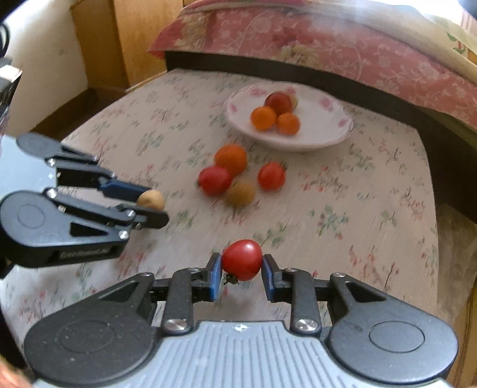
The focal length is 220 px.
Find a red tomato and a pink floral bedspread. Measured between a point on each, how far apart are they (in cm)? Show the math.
Red tomato: pixel (242, 256), depth ~ 13.5 cm
Pink floral bedspread: pixel (287, 34), depth ~ 31.8 cm
Gap across the image ~ 36.6 cm
Depth gap = 31.8 - 13.5 = 18.3 cm
Straight-line distance = sqrt(gap across the image**2 + depth gap**2) = sqrt(36.6**2 + 18.3**2) = 40.9 cm
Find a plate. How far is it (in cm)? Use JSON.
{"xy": [327, 124], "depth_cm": 29.3}
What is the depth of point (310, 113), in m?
0.313
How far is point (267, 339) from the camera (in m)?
0.053
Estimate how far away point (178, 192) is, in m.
0.235
